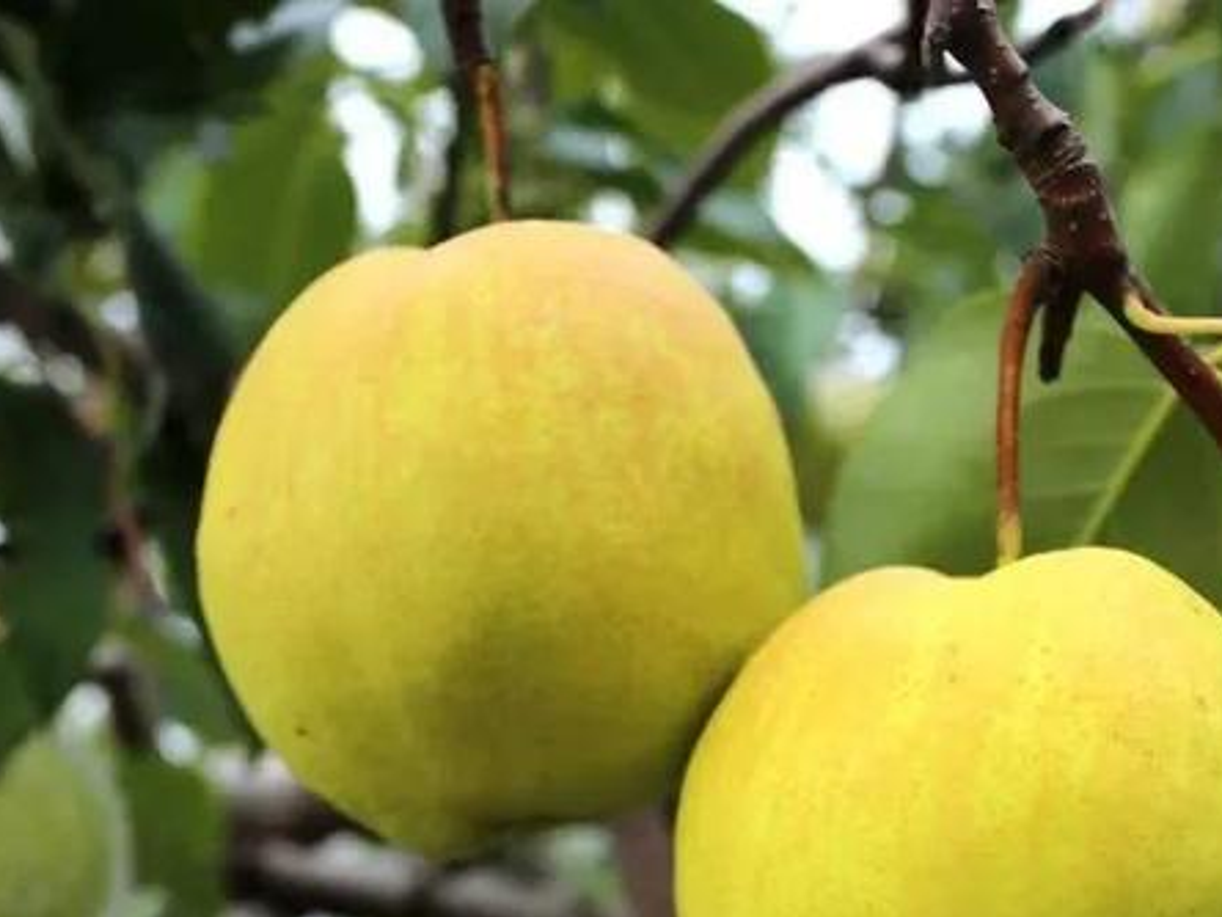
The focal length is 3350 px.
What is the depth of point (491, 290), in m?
0.424
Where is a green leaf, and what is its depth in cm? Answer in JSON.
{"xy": [1066, 466], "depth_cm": 50.1}
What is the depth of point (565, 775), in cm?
42.6
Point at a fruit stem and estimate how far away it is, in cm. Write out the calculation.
Position in the image: (1014, 403)
Edges: (1003, 565), (1030, 254)
Apparent size = sqrt((1030 - 1003)^2 + (565 - 254)^2) = 312 px
Physical size ≈ 3.9 cm
Distance = focal length * physical size / apparent size = 3350 * 3.9 / 312 = 41.9 cm
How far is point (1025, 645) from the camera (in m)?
0.396
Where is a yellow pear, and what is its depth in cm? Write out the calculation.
Position in the image: (496, 532)
Edges: (348, 808), (645, 246)
Apparent size = sqrt((645 - 348)^2 + (808 - 246)^2) = 636 px
Physical size ≈ 8.0 cm
Distance = focal length * physical size / apparent size = 3350 * 8.0 / 636 = 42.1 cm
